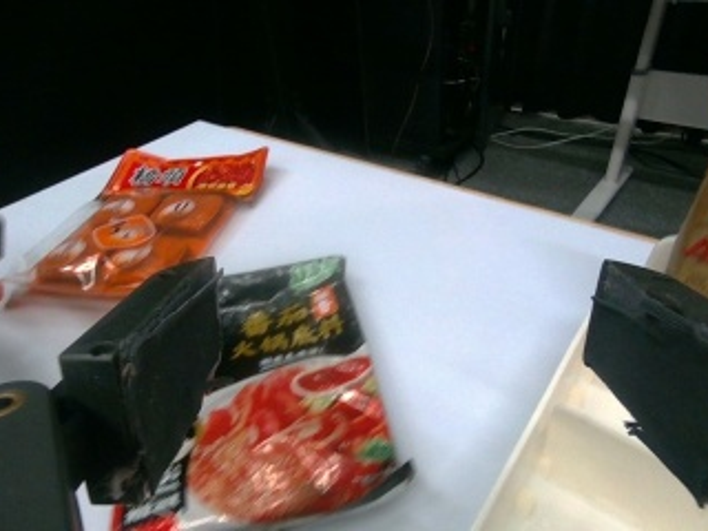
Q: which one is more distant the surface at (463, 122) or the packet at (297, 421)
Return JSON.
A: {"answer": "surface at (463, 122)"}
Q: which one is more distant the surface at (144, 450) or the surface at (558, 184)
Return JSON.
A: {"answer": "surface at (558, 184)"}
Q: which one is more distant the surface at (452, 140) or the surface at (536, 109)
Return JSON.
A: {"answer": "surface at (536, 109)"}
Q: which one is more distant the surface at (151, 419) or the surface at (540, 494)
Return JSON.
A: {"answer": "surface at (540, 494)"}
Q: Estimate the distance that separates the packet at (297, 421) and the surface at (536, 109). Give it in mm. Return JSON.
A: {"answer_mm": 2208}
